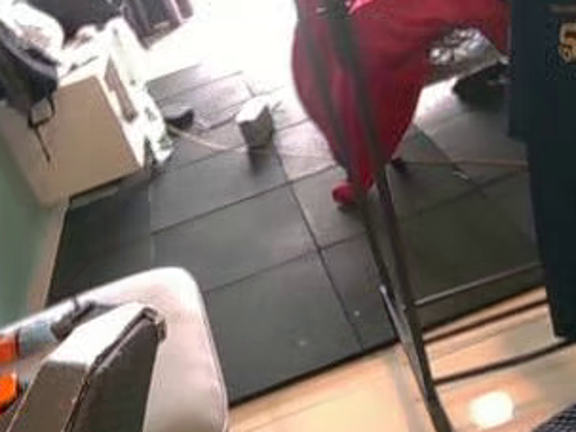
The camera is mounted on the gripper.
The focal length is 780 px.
Q1. Estimate the distance that separates the spot at pixel (219,396) and the spot at pixel (0,356). Report lengths in centimeters.
A1. 40.9 cm.

Q2. Which of the spot at pixel (495,427) and the spot at pixel (538,61) is at the greater distance from the camera?
A2. The spot at pixel (495,427).

Q3. Report the depth value at the spot at pixel (219,396). Report lengths in centimeters.
A3. 114.2 cm.

Q4. Let me know the depth of the spot at pixel (527,109). Report lengths in centimeters.
A4. 114.8 cm.

Q5. For this image, determine the depth of the spot at pixel (196,406). Report lengths in centimeters.
A5. 110.2 cm.

Q6. Could you estimate how far the spot at pixel (0,356) is from the camera in centimeters?
A6. 130.7 cm.

